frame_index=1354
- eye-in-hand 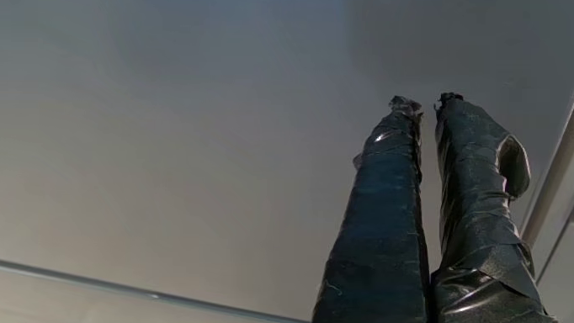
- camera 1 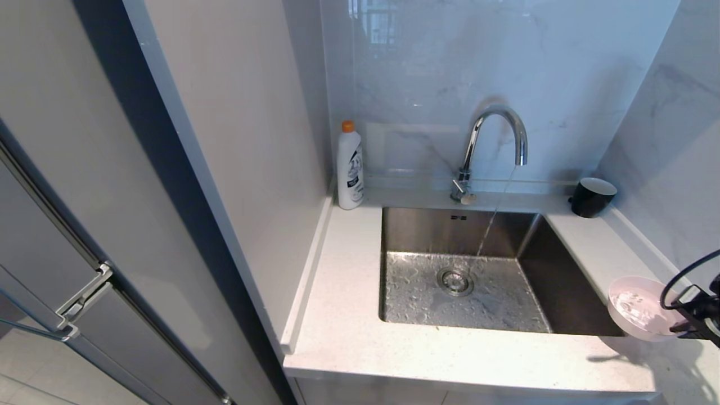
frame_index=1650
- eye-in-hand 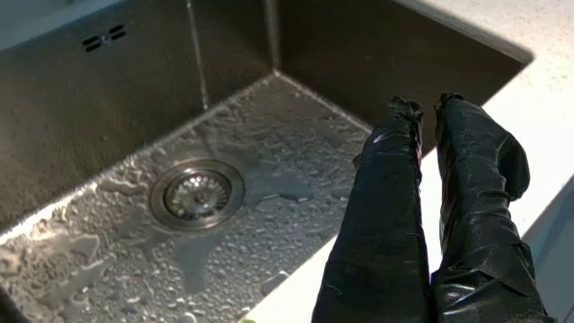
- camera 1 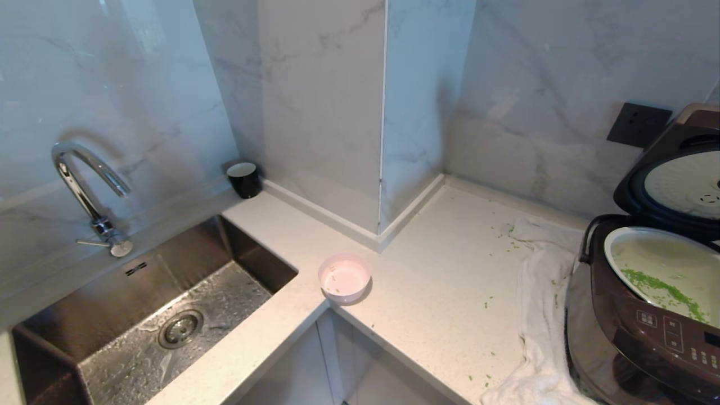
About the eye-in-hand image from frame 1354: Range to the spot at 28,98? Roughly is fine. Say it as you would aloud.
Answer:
two hundred sixty-nine millimetres
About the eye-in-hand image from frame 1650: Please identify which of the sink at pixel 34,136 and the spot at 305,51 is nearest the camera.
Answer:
the sink at pixel 34,136
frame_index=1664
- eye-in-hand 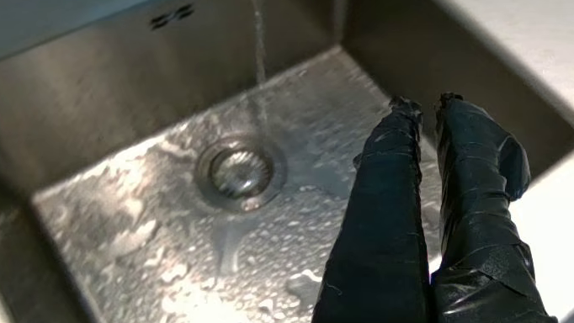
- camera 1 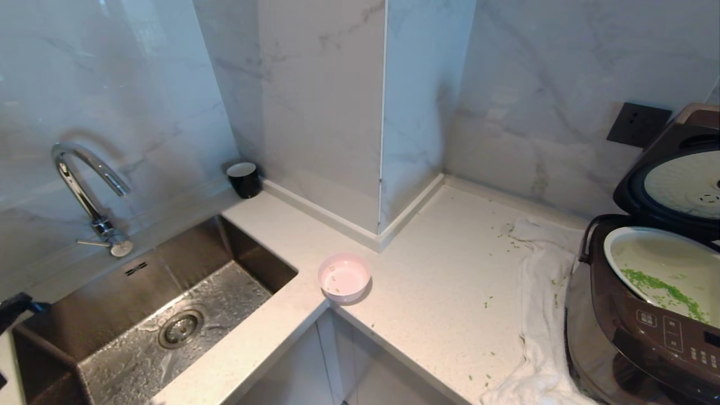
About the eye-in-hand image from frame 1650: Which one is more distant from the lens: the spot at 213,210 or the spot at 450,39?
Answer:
the spot at 213,210
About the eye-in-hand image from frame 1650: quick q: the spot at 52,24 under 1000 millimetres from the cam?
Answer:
yes
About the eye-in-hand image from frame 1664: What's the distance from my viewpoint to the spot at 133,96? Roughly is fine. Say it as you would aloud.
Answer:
six hundred seventy-three millimetres
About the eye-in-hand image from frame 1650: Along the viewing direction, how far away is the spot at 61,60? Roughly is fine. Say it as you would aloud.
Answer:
six hundred fifteen millimetres
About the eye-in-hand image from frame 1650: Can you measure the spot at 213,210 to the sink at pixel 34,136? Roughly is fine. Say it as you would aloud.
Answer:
two hundred seven millimetres
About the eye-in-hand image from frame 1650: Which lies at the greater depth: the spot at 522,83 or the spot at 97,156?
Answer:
the spot at 97,156
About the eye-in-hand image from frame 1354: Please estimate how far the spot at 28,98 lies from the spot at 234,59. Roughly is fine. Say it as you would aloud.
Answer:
one hundred fourteen millimetres
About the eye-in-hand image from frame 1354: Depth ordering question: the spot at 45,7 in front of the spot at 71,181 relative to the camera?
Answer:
yes
